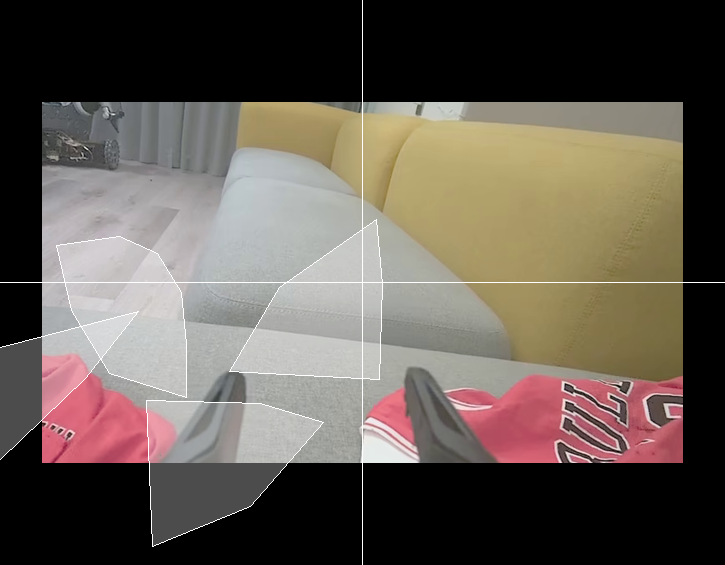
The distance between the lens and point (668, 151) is 66.7 centimeters.
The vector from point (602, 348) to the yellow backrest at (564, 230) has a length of 20.8 centimeters.
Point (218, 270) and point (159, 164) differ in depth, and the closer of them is point (218, 270).
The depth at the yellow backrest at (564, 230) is 74.0 centimeters.
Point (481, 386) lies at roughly 42.0 centimeters from the camera.
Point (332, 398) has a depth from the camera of 33.5 centimeters.
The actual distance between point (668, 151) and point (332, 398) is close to 64.7 centimeters.
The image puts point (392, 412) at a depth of 31.1 centimeters.
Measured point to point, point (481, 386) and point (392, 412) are 14.6 centimeters apart.
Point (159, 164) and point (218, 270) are 320.7 centimeters apart.
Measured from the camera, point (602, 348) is 69.9 centimeters away.
